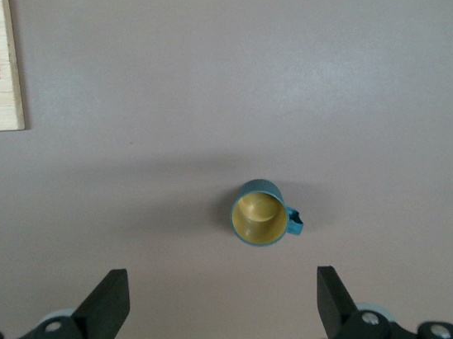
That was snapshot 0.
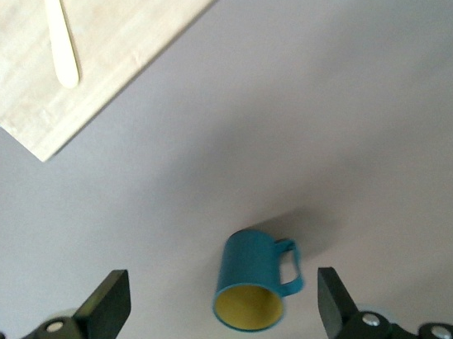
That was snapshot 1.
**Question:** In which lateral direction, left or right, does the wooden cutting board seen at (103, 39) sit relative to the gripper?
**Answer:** Left, no doubt.

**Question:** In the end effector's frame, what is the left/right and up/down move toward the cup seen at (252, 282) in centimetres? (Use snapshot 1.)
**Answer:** I'd say 2 cm to the right and 9 cm down.

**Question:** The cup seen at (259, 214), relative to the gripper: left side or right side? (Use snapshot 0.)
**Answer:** Right, judging by the image.

